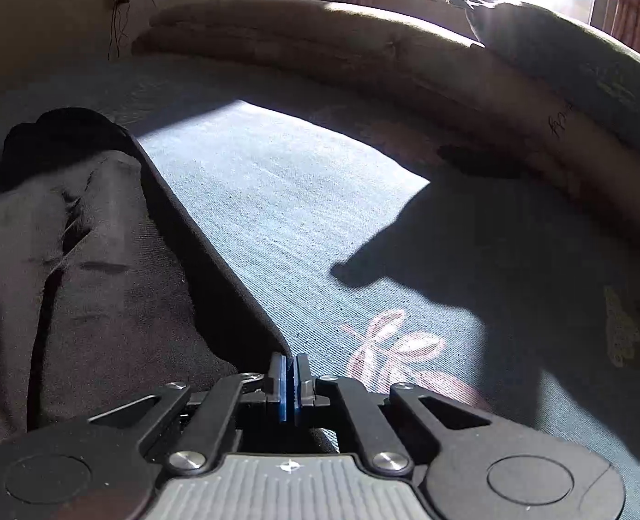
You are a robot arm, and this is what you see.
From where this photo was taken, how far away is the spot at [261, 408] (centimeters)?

9.4cm.

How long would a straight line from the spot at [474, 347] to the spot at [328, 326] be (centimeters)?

10.3cm.

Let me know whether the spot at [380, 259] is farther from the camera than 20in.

Nope.

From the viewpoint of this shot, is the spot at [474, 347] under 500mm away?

Yep.

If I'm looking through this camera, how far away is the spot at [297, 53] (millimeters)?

703mm.

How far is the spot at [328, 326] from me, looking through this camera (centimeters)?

21.2cm.

